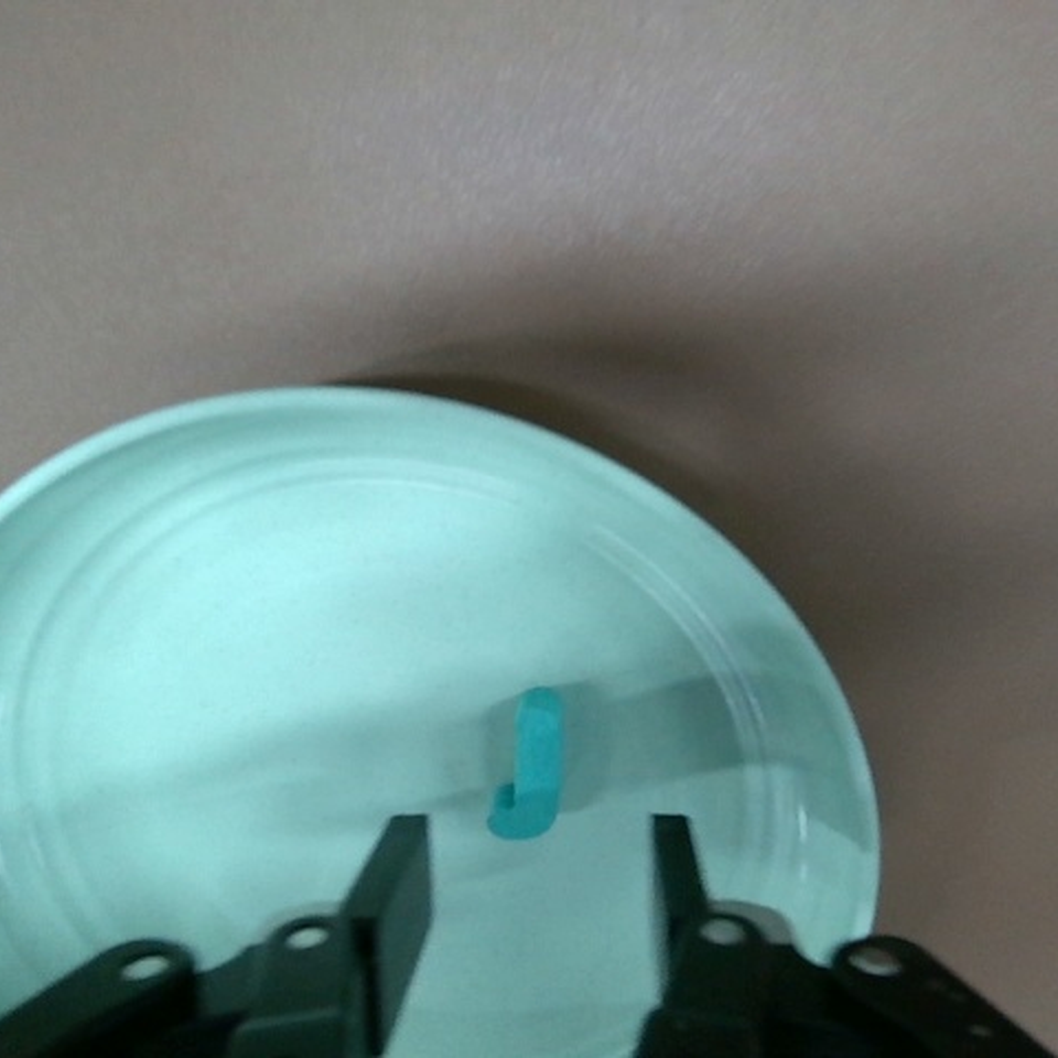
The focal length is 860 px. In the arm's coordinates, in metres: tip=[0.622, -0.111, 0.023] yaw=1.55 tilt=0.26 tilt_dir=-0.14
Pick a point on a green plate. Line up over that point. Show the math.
Green plate: at (247, 629)
Going straight down, the gripper lands at: (543, 812)
Error right in the image ≈ -0.060 m
Error up in the image ≈ 0.039 m
Image right, in the arm's axes = (cos(yaw), sin(yaw)) = (cos(1.55), sin(1.55)) = (0.021, 1.000)
Image up, in the arm's axes = (-sin(yaw), cos(yaw)) = (-1.000, 0.021)
Move = error right * image right + error up * image up = -0.060 * (0.021, 1.000) + 0.039 * (-1.000, 0.021) = (-0.040, -0.059) m
Target = tip + move = (0.622, -0.111) + (-0.040, -0.059) = (0.582, -0.170) m
Length of the move = sqrt((-0.040)^2 + (-0.059)^2) = 0.071 m
Already lined up (within 0.02 m)? 0.071 >= 0.02, so no
